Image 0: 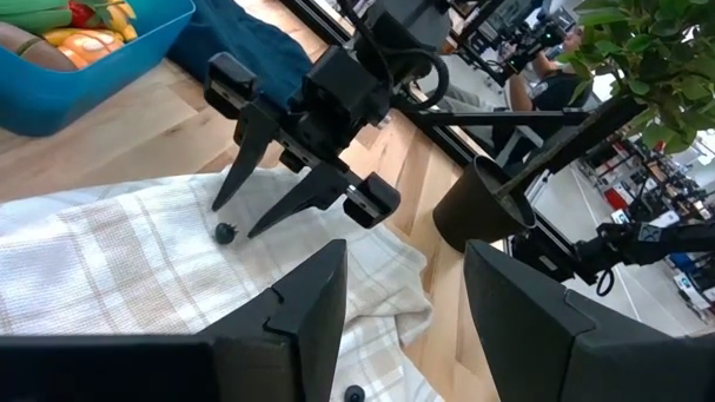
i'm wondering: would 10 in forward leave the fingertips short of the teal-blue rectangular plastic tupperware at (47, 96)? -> no
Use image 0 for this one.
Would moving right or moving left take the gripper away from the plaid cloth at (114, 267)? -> right
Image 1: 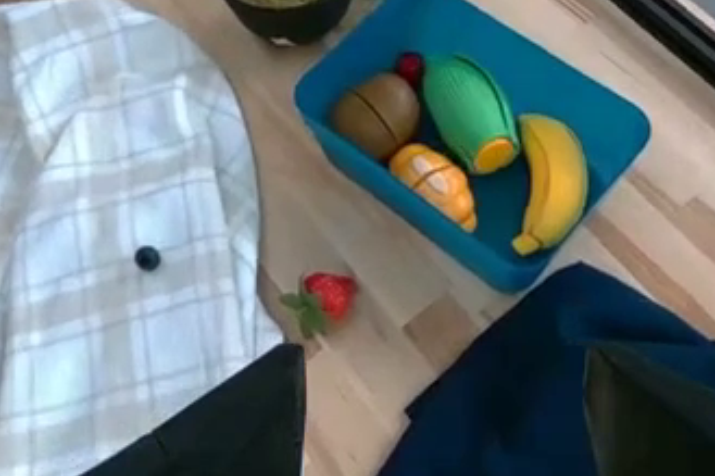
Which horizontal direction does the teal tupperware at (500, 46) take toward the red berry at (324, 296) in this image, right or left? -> left
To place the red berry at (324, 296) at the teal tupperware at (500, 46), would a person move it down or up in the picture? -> up
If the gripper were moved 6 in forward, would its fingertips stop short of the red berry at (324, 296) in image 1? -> yes
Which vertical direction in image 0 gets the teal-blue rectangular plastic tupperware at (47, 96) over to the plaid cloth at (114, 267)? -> down
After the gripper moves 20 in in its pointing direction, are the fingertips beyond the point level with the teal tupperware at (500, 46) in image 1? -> yes
